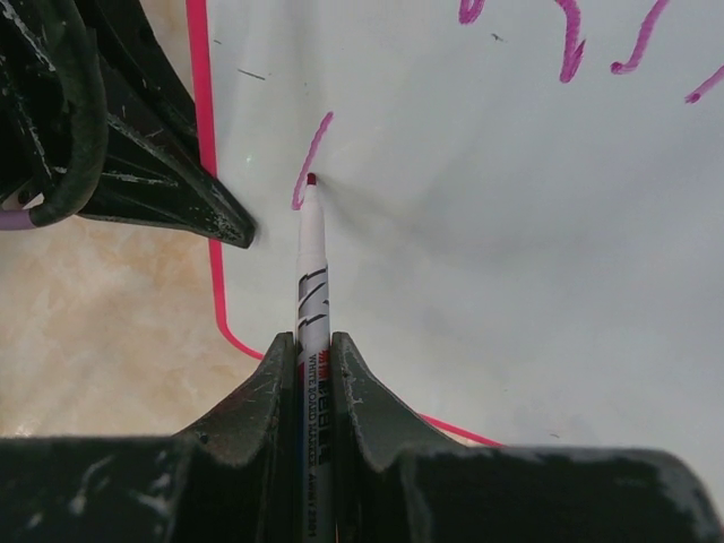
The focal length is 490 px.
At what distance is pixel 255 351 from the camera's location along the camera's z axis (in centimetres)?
27.7

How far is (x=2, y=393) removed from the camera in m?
0.316

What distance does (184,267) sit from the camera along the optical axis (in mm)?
309

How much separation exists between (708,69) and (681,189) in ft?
0.111

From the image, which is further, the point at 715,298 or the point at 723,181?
the point at 715,298

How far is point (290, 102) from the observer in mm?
154

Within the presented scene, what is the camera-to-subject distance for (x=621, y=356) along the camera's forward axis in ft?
0.645

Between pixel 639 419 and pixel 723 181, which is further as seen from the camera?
pixel 639 419

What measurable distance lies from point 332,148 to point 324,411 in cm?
9.2

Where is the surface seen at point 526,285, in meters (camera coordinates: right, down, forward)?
(0.060, 0.005, 0.183)

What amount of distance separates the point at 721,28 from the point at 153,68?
167 millimetres

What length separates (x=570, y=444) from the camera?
0.254 metres

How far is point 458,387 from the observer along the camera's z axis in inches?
9.71

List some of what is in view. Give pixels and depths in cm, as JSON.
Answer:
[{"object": "white marker", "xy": [312, 283], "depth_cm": 14.3}, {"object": "short purple stroke", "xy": [313, 147], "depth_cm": 16.4}]

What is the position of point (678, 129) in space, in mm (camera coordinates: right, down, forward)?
(80, -36, 128)

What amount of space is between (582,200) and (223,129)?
120 mm

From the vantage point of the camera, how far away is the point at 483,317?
0.665 ft

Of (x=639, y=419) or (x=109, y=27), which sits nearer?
(x=109, y=27)
